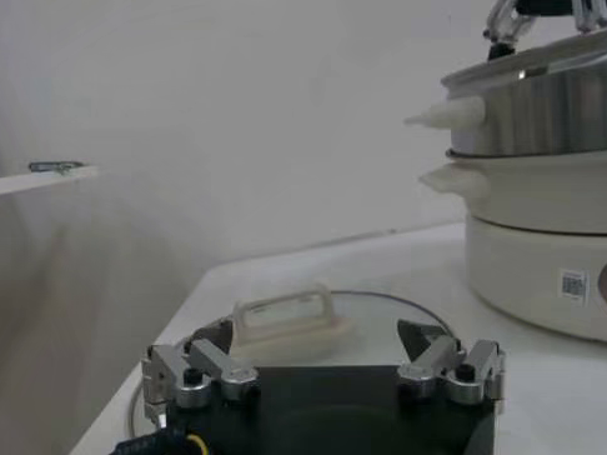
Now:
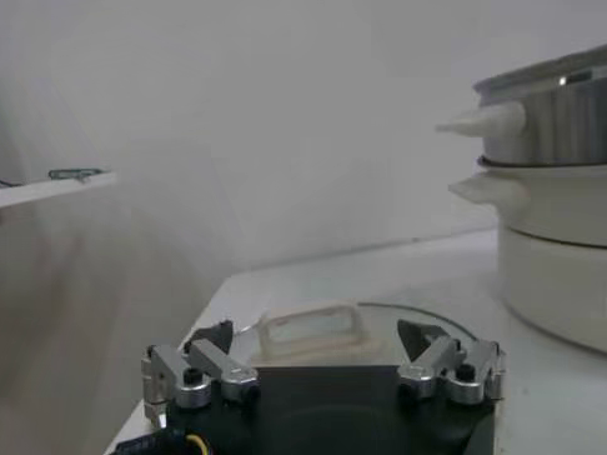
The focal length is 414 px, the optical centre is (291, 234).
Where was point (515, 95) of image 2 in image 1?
[478, 89]
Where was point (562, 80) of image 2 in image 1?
[521, 74]
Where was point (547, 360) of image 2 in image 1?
[508, 340]
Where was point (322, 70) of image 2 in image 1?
[302, 64]
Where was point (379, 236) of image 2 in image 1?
[358, 227]
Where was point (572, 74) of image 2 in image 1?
[530, 68]
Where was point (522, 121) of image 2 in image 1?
[483, 114]
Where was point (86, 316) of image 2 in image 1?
[70, 308]
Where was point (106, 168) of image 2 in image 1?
[86, 161]
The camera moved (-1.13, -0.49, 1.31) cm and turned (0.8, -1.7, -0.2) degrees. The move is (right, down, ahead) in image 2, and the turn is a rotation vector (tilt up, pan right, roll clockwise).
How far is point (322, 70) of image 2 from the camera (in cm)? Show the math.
Same point in image 1: (302, 64)
Lens distortion: small
With the camera's turn undone = (302, 64) rotated by (-0.8, 1.7, 0.2) degrees = (315, 71)
Shift in x = 315 - 322 = -7 px, too small to triangulate
Depth by eye: about 65.4 cm
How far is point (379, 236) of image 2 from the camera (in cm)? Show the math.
Same point in image 1: (358, 227)
Lens distortion: small
With the camera's turn undone = (358, 227) rotated by (-0.8, 1.7, 0.2) degrees = (371, 233)
Shift in x = 371 - 379 = -8 px, too small to triangulate
Depth by eye: about 70.5 cm
